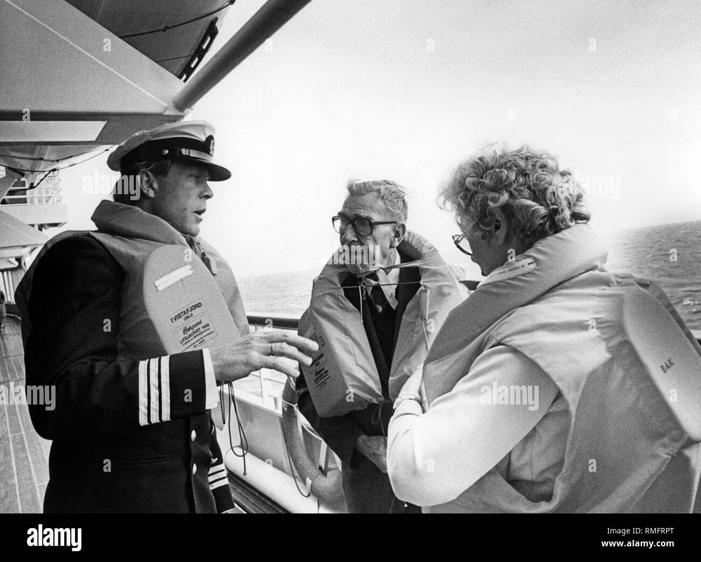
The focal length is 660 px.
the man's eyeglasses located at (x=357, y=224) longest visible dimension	0.15 m
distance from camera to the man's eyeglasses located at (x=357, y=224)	1.59 m
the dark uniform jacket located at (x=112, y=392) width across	0.48 m
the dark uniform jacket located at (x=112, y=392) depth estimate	1.28 m
